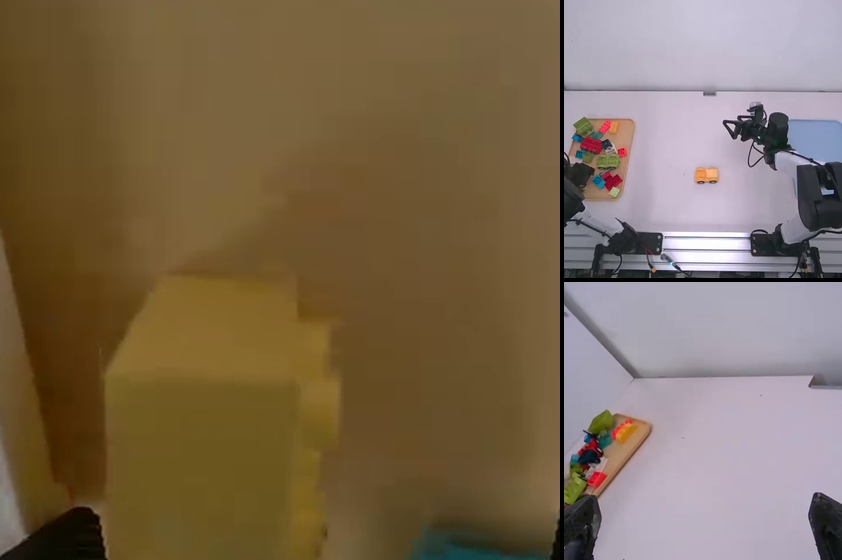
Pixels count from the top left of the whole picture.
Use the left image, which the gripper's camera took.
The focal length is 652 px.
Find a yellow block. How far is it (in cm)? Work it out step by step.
Pixel: (201, 482)
Opposite edges: (106, 485), (318, 488)
Size in pixels = sqrt((318 - 106)^2 + (488 - 485)^2) = 212 px
True size: about 2.4 cm
Depth = focal length * true size / size in pixels = 652 * 2.4 / 212 = 7.4 cm
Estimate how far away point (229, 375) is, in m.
0.07
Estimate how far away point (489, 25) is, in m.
0.09
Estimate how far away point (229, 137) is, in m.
0.09
